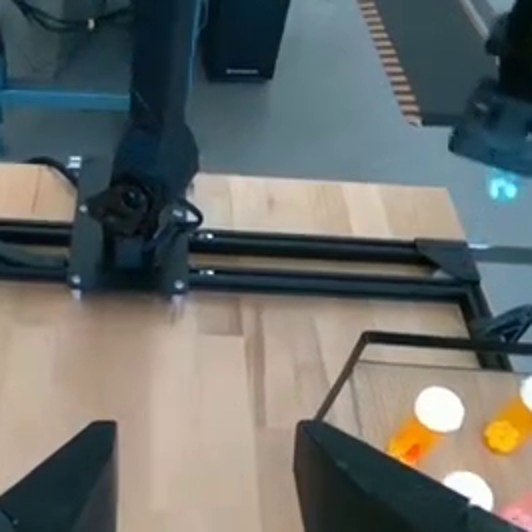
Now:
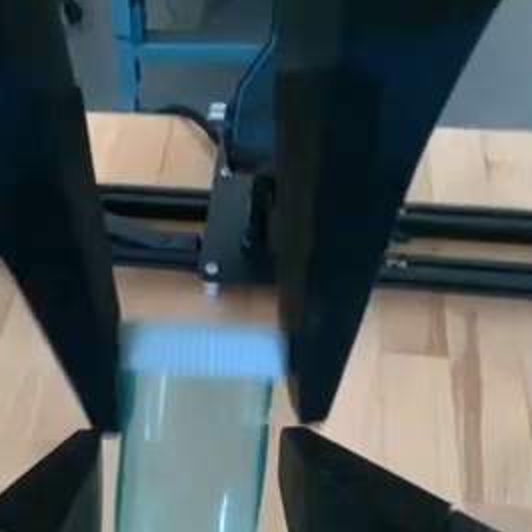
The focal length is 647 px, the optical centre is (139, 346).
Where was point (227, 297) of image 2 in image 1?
[88, 300]
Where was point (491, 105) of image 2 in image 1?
[303, 148]
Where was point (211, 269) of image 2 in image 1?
[75, 279]
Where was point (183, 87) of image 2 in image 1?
[39, 129]
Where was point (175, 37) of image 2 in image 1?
[33, 84]
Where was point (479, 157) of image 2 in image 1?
[264, 197]
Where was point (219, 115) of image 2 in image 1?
[76, 164]
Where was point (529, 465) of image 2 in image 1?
[294, 401]
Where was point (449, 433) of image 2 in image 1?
[244, 384]
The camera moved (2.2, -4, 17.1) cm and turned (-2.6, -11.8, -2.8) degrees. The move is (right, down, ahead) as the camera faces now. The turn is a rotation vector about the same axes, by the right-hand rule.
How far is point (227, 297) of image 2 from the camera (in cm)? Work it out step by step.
In image 1: (88, 300)
Lens distortion: small
Corrected for the turn = (88, 300) rotated by (2.6, 11.8, 2.8) degrees = (225, 271)
Parallax in y = 271 − 297 = -26 px
Pixels from centre = 271 − 346 = -75 px
Depth = (focal length × move down − pixels from centre × move ahead) ÷ parallax = (647 × (-4) − (-75) × 17.1) ÷ (-26) = (-2588 − (-1282.5)) ÷ (-26) = -1305.5 ÷ (-26) = 50.2 cm
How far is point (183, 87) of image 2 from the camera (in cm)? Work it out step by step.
In image 1: (39, 129)
Lens distortion: small
Corrected for the turn = (39, 129) rotated by (2.6, 11.8, 2.8) degrees = (184, 96)
Parallax in y = 96 − 87 = 9 px, too small to triangulate
Depth ≈ 189.9 cm
